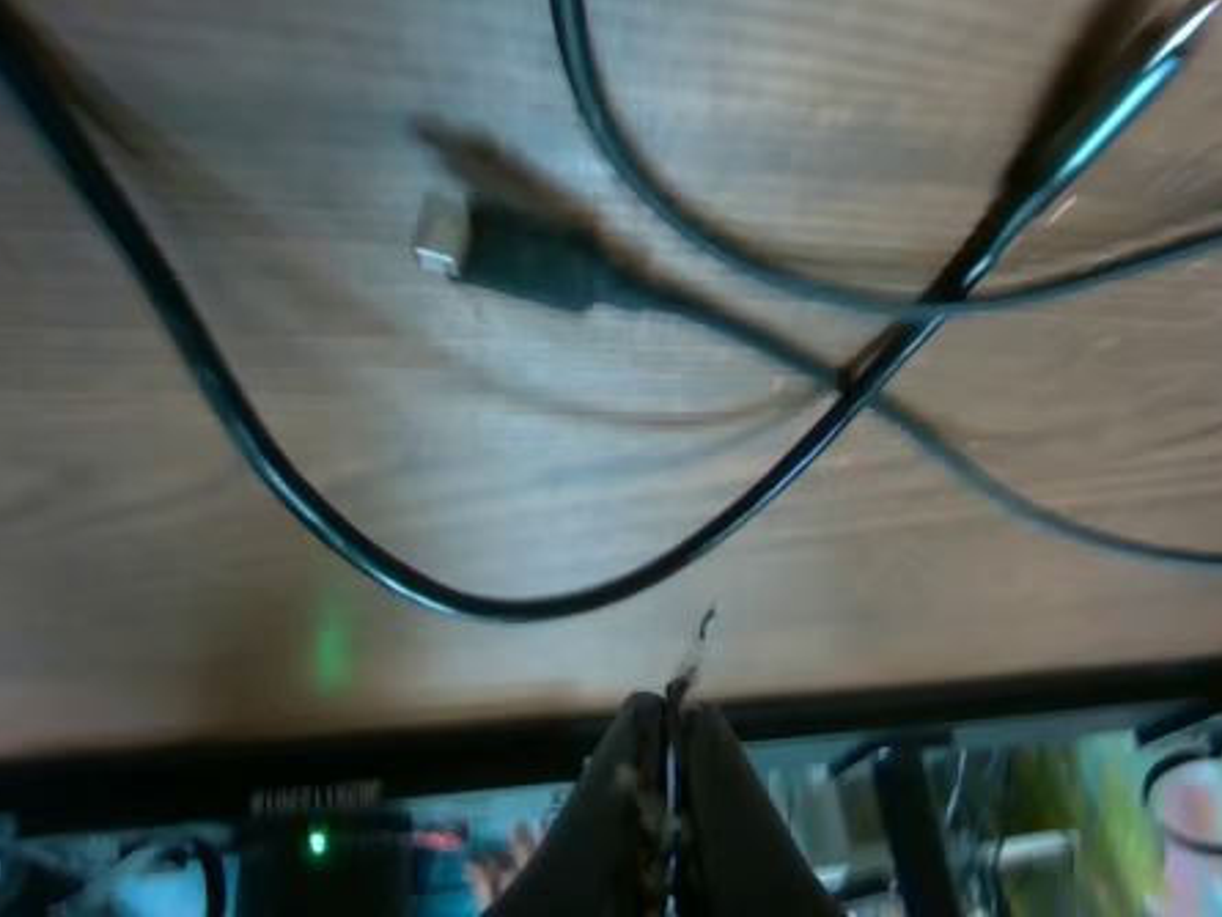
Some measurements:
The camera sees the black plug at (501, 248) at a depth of 13 centimetres.
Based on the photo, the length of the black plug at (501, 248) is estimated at 4 centimetres.
